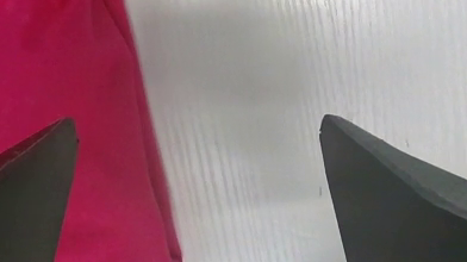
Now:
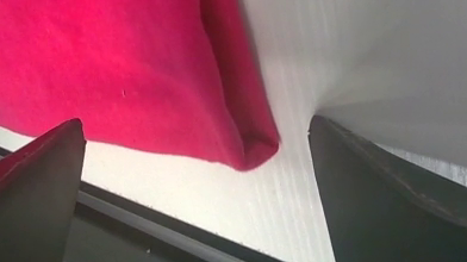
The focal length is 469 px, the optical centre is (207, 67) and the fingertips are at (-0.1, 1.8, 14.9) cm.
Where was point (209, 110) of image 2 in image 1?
[149, 234]
